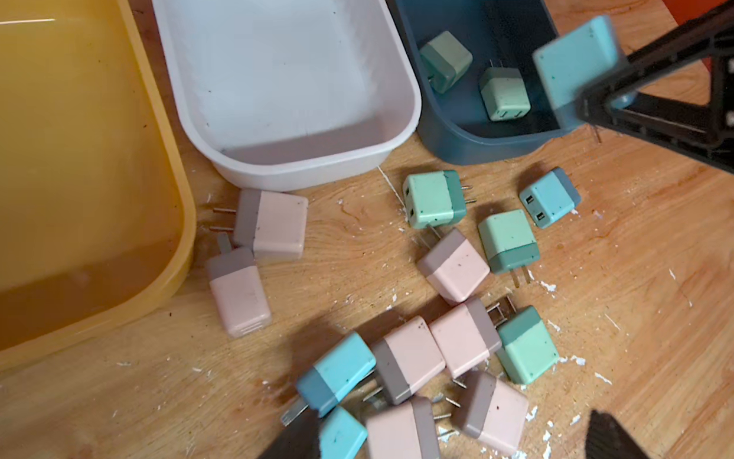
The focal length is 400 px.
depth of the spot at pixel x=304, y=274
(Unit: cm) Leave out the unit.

31.4

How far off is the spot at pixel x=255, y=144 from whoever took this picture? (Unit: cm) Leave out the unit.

33.6

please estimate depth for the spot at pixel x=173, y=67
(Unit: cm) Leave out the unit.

27.5

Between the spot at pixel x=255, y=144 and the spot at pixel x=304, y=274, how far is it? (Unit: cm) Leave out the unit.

10.5

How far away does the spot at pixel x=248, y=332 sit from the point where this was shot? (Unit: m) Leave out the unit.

0.280

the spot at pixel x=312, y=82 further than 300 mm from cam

Yes

